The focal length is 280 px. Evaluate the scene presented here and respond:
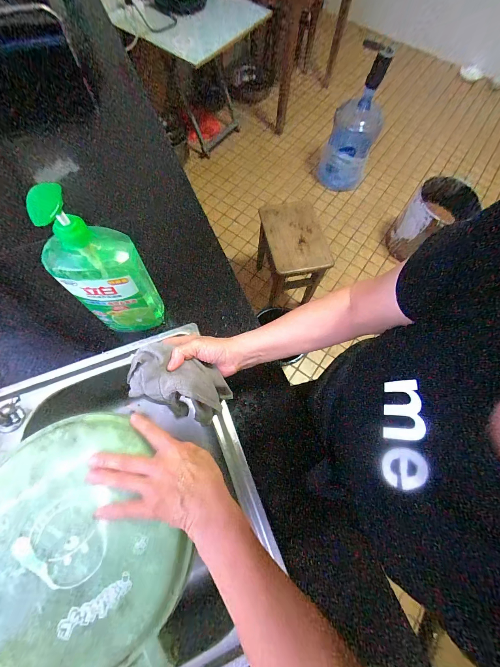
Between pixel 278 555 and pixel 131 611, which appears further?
pixel 278 555

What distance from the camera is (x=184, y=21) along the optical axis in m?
1.295

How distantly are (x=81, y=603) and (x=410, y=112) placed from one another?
233.5cm

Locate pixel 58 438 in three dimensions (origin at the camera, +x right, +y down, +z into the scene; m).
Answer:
(-0.227, 0.125, 0.329)

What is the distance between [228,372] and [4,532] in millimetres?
300

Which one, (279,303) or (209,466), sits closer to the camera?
(209,466)

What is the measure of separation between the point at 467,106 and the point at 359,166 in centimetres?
86.1

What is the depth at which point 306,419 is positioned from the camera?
48.9cm

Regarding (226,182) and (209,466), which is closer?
(209,466)

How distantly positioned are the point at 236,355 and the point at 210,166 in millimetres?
1668

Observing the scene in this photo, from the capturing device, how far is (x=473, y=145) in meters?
1.603

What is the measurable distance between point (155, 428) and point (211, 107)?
208.1 cm

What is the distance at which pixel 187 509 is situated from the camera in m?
0.280

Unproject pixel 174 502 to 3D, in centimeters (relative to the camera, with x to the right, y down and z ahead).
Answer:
(-7.7, 17.1, 28.1)

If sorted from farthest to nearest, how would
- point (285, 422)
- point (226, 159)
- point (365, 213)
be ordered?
point (226, 159) > point (365, 213) > point (285, 422)

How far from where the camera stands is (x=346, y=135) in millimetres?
1291

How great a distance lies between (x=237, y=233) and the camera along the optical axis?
1543 millimetres

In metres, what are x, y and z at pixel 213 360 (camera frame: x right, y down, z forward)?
(-0.052, 0.039, 0.390)

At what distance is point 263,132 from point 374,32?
67.5cm

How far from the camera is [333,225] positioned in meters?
1.515

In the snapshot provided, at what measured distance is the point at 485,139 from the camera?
1.598 m

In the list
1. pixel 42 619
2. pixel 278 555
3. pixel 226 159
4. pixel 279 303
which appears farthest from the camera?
pixel 226 159

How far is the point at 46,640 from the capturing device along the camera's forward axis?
0.265 metres
